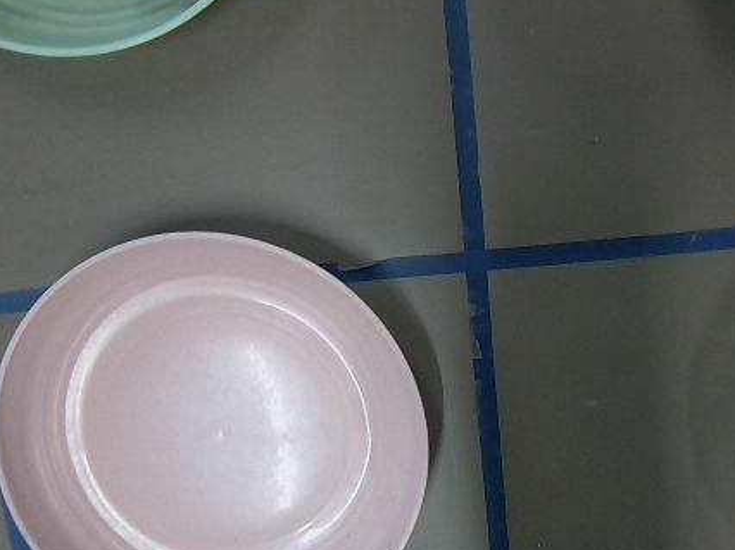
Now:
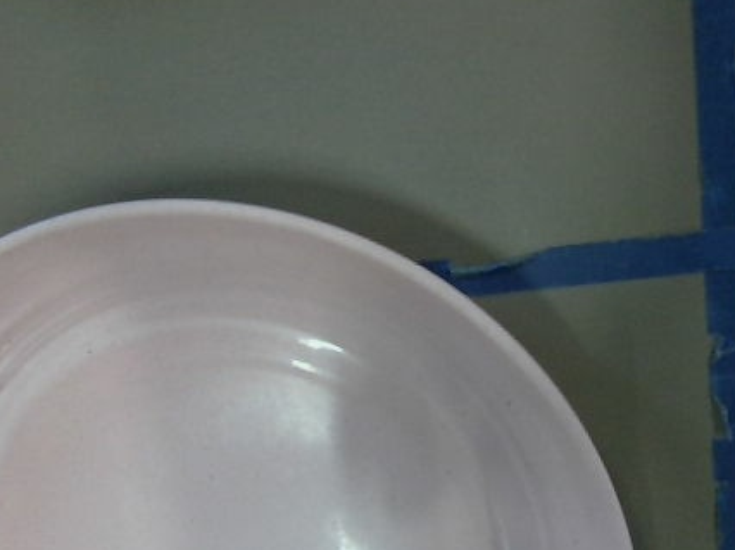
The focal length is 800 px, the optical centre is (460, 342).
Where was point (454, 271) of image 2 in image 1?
[340, 269]
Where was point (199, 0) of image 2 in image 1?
[209, 129]
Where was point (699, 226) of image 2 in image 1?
[462, 249]
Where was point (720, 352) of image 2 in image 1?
[474, 313]
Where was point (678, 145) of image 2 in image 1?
[451, 209]
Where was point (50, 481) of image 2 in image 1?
[118, 379]
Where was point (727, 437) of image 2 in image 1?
[479, 357]
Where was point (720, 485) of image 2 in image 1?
[477, 382]
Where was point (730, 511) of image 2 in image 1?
[483, 396]
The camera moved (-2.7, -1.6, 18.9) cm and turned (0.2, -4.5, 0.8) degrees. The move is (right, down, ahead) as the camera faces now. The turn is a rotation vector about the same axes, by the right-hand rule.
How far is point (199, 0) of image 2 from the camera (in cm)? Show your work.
Same point in image 1: (209, 129)
Lens distortion: small
Without the rotation = (209, 129) rotated by (-0.2, 4.5, -0.8) degrees = (274, 139)
Disparity in y = 139 - 0 = 139 px
Pixels from centre = 139 - 342 = -203 px
Depth = (focal length * move down - pixels from centre * move ahead) / disparity = (800 * (-1.6) - (-203) * 18.9) / 139 = (-1280 - (-3836.7)) / 139 = 2556.7 / 139 = 18.4 cm
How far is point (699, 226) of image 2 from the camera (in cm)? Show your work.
Same point in image 1: (462, 249)
Lens distortion: small
Without the rotation = (462, 249) rotated by (-0.2, 4.5, -0.8) degrees = (524, 251)
Disparity in x = 524 - 699 = -175 px
Pixels from centre = 524 - 460 = 64 px
Depth = (focal length * move right - pixels from centre * move ahead) / disparity = (800 * (-2.7) - 64 * 18.9) / (-175) = (-2160 - 1209.6) / (-175) = -3369.6 / (-175) = 19.3 cm
